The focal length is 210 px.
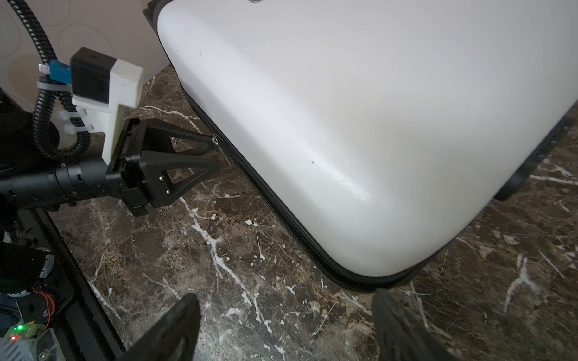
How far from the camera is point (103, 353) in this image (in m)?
0.28

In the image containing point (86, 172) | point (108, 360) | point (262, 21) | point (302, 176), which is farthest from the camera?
point (108, 360)

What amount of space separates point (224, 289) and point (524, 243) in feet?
1.27

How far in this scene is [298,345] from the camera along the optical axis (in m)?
0.25

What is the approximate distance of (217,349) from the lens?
0.864 feet

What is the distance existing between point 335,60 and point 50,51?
0.23m

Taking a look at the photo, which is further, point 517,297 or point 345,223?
point 517,297

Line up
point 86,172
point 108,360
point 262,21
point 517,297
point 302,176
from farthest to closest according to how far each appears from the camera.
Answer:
point 108,360
point 517,297
point 86,172
point 262,21
point 302,176

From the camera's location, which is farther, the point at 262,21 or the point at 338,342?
the point at 338,342

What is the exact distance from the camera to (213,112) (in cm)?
21.7

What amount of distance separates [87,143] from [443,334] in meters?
0.43

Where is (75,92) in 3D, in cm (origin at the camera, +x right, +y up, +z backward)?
(-18.0, 6.8, -17.6)

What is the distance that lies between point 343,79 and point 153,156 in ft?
0.67

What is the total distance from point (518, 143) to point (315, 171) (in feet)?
0.34

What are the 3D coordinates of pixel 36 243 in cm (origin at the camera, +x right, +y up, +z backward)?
(-44.8, -10.5, -36.9)

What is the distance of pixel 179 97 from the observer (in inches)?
20.56

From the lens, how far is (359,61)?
0.14 metres

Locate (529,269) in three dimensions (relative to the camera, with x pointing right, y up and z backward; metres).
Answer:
(0.281, -0.098, -0.253)

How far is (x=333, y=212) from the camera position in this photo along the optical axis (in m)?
0.13

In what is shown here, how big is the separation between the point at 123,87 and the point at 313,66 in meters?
0.17

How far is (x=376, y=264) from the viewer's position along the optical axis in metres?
0.14

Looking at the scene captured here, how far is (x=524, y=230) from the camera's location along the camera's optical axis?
272 mm

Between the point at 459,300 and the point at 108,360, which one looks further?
the point at 108,360
